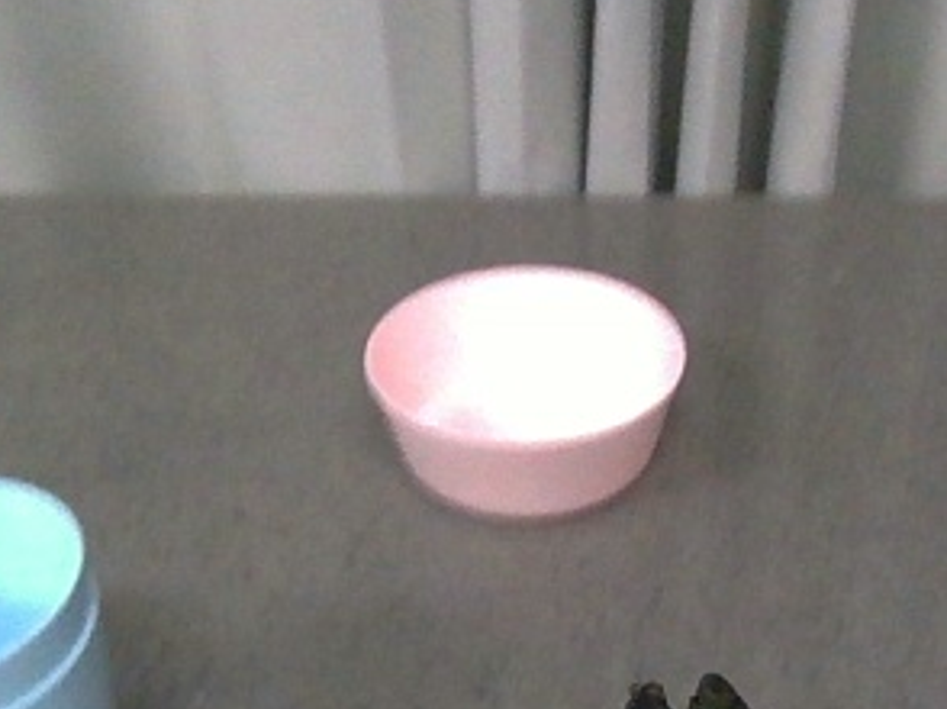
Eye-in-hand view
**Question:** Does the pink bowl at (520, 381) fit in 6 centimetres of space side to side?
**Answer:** no

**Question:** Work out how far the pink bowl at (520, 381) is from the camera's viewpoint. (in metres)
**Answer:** 0.542 metres

